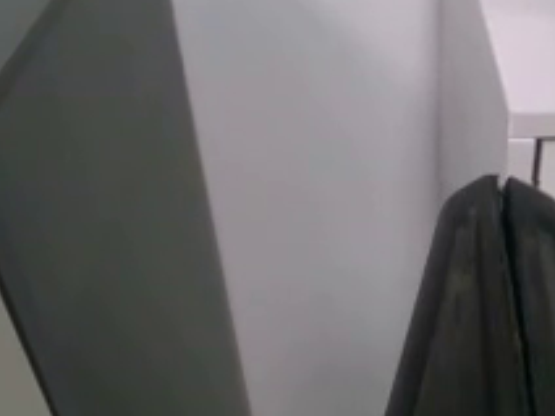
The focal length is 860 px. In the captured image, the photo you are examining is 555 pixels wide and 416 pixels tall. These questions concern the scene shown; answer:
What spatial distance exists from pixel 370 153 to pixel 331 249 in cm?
11.1

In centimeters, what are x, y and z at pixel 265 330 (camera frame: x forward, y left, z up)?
(84.1, 0.8, -12.0)

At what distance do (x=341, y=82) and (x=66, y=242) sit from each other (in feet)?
1.01

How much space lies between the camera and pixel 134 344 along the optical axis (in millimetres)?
507

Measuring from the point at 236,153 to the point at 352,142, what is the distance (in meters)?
0.09

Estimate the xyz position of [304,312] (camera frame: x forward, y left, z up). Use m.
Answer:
(0.821, -0.029, -0.100)

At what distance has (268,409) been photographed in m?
0.92

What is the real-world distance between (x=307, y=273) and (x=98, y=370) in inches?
14.34

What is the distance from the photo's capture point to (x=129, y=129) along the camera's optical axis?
0.52 metres

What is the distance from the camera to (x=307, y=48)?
0.64 meters

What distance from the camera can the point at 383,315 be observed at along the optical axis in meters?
0.81

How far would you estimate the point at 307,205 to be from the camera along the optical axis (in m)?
0.74

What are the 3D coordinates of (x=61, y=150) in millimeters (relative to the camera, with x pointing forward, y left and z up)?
(409, 94, 25)

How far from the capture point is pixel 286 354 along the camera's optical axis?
861 mm

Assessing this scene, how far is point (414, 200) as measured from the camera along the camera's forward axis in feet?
2.38

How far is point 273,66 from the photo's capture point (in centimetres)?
65.7
